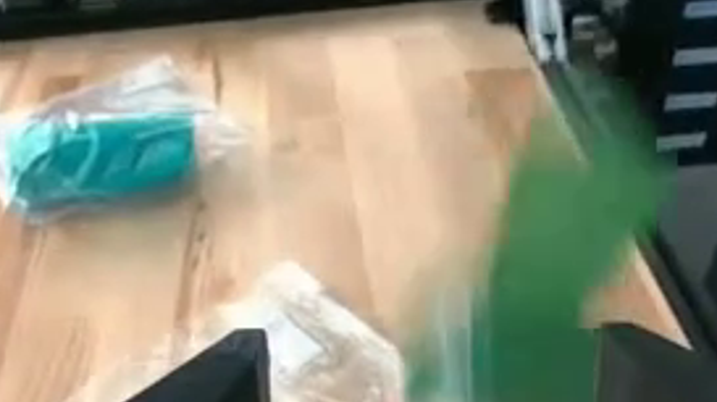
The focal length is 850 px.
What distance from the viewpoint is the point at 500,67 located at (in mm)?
594

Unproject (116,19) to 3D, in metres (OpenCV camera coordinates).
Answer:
(-0.186, -0.139, 0.654)

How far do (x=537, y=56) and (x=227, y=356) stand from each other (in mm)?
532

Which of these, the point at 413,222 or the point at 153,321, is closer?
the point at 153,321

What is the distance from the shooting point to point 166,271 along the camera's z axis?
0.442 metres

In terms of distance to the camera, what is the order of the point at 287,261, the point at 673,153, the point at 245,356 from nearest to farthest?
the point at 245,356 → the point at 287,261 → the point at 673,153

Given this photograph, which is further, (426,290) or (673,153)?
(673,153)

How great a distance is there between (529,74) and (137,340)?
322mm

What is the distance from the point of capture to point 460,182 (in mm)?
491

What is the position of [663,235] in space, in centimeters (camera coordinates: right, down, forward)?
(15.8, 1.8, 44.3)

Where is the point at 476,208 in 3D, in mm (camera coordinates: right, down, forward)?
(65, 5, 471)

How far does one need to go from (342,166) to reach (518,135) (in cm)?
11.1

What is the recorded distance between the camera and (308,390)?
1.234 ft

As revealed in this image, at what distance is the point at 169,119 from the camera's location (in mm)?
484

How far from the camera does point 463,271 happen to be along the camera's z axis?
0.433 meters

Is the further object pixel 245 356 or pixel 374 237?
pixel 374 237

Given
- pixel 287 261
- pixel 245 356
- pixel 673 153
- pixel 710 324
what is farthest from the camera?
pixel 673 153

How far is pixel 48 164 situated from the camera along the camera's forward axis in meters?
0.452

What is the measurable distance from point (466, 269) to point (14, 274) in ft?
0.775

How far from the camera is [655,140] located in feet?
2.481

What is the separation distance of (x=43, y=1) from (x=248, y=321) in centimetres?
37.0

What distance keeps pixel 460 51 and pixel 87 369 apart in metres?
0.351

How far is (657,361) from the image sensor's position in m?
0.093
